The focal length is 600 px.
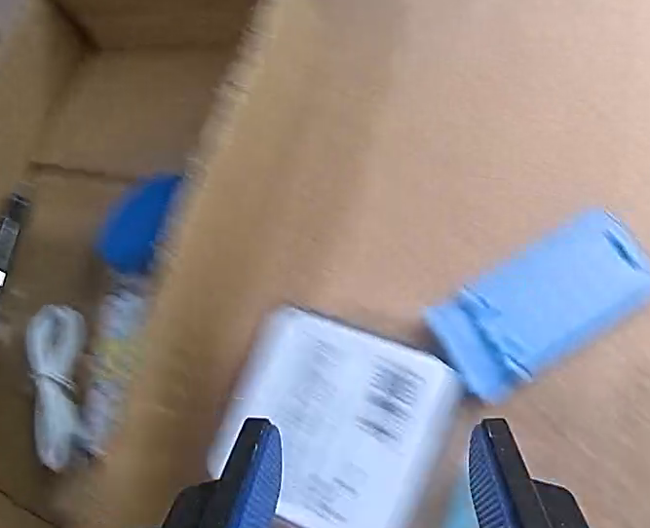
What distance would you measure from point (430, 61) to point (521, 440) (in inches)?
6.53

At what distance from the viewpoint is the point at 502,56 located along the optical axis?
0.245 m

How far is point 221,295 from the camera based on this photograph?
0.723 feet

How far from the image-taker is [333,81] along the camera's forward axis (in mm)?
269

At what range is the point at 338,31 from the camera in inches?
11.03

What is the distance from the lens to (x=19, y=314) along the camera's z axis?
276mm

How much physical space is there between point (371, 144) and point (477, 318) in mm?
89

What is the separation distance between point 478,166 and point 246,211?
3.63 inches

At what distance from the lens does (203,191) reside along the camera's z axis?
7.47 inches

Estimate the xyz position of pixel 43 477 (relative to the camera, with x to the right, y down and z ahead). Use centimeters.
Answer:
(-12.8, 9.4, 23.7)

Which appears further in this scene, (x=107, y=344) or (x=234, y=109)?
(x=107, y=344)

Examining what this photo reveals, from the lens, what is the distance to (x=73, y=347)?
246mm

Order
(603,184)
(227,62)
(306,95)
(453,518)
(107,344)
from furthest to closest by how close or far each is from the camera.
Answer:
(227,62) > (306,95) > (107,344) > (603,184) > (453,518)

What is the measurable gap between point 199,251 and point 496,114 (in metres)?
0.131

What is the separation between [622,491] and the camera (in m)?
0.170

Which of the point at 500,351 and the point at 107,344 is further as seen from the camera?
the point at 107,344

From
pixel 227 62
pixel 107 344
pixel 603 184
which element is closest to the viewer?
pixel 603 184

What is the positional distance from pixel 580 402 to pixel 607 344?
23 mm

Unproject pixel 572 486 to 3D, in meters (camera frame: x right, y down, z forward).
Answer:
(0.081, 0.073, 0.176)

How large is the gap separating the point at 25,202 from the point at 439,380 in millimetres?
246

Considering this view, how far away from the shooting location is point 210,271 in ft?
0.684

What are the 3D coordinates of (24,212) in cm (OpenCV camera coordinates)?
(-16.5, -2.9, 30.0)

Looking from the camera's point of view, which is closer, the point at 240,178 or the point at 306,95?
the point at 240,178
